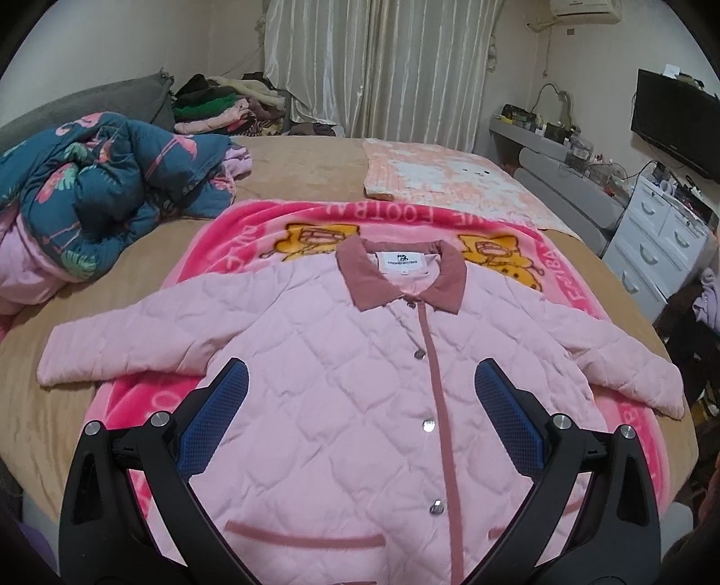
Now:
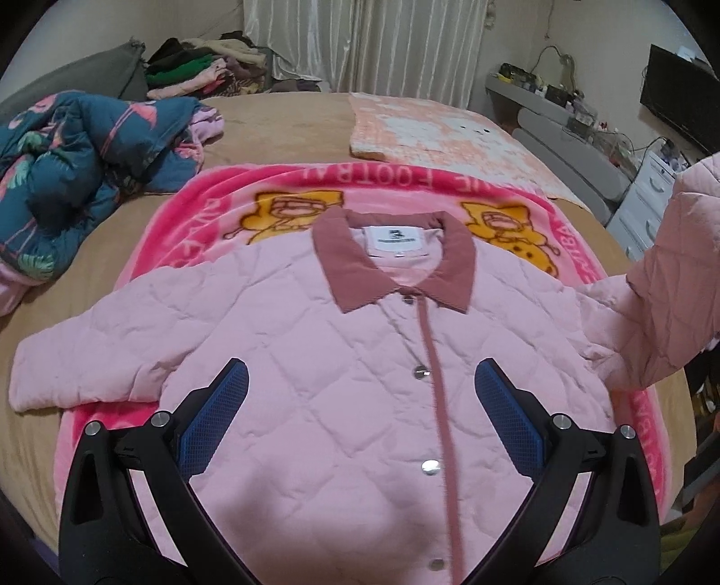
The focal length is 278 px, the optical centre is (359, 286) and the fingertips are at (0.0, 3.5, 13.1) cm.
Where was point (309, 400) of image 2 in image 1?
[333, 370]
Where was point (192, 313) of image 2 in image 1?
[239, 306]
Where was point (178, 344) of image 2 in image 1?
[228, 328]
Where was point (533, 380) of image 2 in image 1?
[514, 364]
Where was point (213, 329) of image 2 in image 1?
[257, 318]
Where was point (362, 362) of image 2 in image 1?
[374, 345]
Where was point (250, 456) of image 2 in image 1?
[283, 410]
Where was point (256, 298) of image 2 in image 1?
[292, 298]
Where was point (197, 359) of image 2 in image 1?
[244, 339]
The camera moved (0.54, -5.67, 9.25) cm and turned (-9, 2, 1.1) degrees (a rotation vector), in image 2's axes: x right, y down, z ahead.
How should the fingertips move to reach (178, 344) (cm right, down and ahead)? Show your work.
In image 1: (228, 328)
Lens distortion: too large to triangulate
Estimated depth ≈ 24.5 cm
Right of the camera ≈ -19.2 cm
Down from the camera ≈ 6.3 cm
From the fingertips = (right, down, depth) - fingertips = (-19.2, 6.3, 24.5) - (0.0, 3.5, 13.1) = (-19.2, 2.8, 11.4) cm
Would closing now pinch that exact spot? no
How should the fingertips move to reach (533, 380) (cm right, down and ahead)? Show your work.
In image 1: (514, 364)
Lens distortion: too large to triangulate
Estimated depth ≈ 26.0 cm
Right of the camera ≈ 20.0 cm
Down from the camera ≈ 10.9 cm
From the fingertips = (right, down, depth) - fingertips = (20.0, 10.9, 26.0) - (0.0, 3.5, 13.1) = (20.0, 7.4, 12.9) cm
Would closing now pinch that exact spot? no
